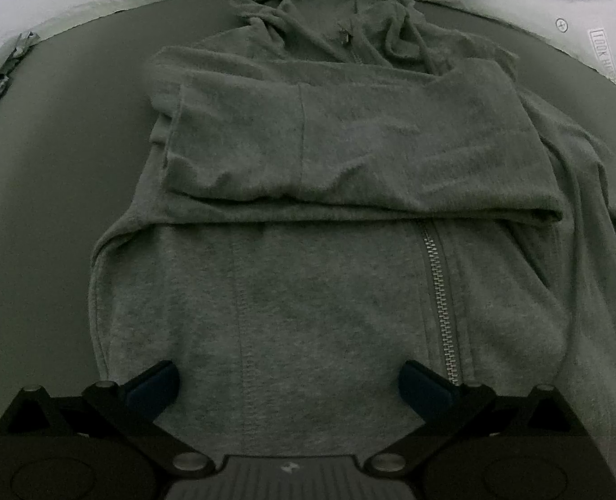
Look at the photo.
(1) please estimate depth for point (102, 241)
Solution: 6.0 inches
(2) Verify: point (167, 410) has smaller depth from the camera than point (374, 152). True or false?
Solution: true
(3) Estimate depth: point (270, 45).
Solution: 9.1 inches
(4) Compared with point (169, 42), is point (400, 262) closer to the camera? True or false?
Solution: true
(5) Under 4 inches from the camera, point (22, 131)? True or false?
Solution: false
